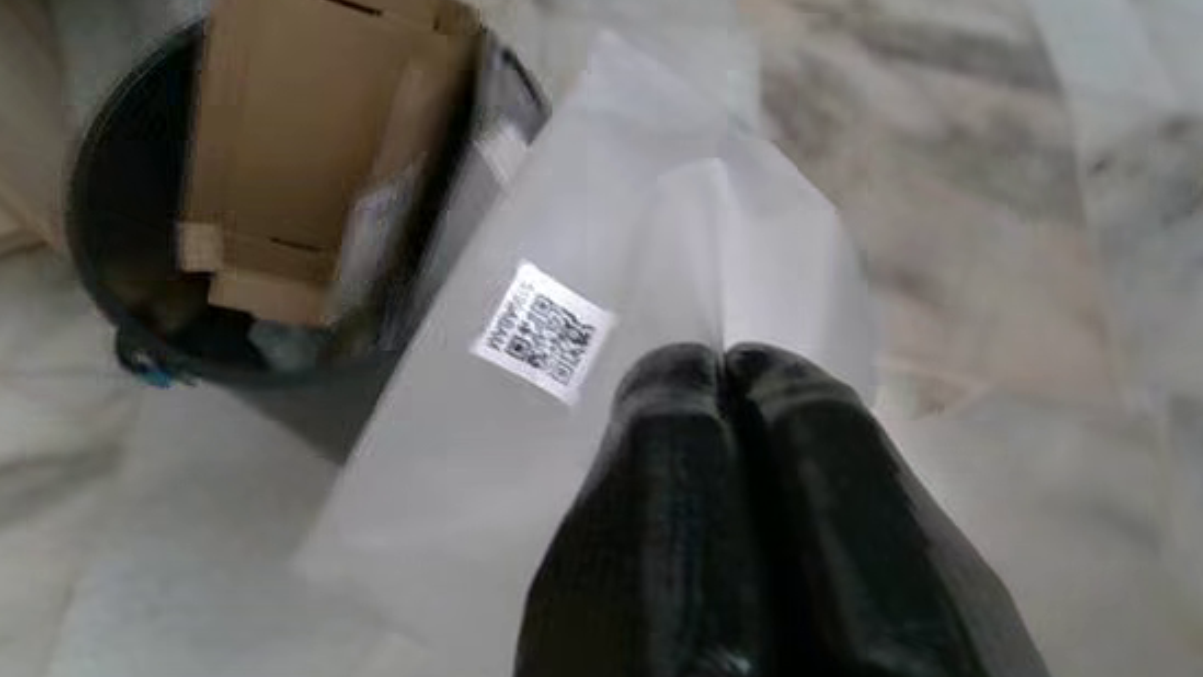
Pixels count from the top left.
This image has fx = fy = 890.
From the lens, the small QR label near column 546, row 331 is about 5 in away.
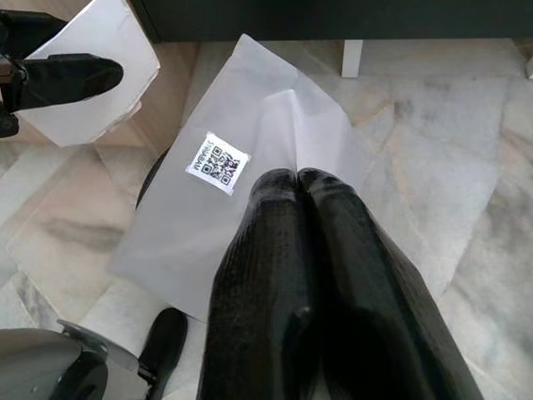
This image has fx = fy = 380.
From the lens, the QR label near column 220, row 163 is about 5 in away.
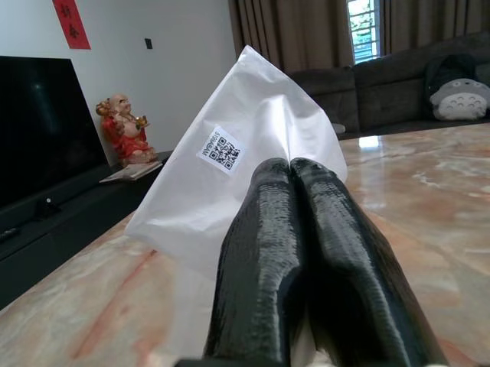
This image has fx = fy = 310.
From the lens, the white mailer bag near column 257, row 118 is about 5 in away.
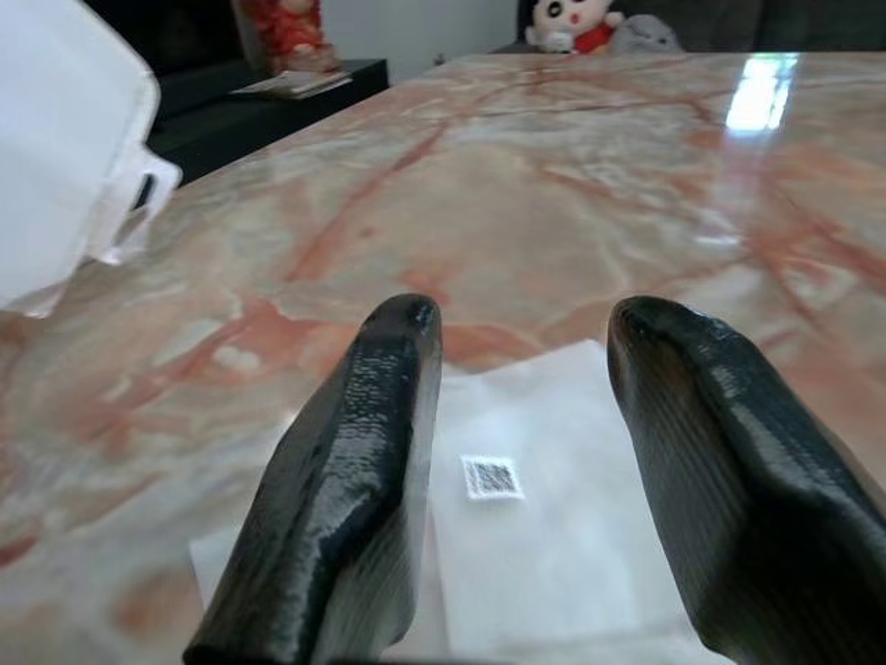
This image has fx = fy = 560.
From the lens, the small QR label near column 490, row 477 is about 7 in away.
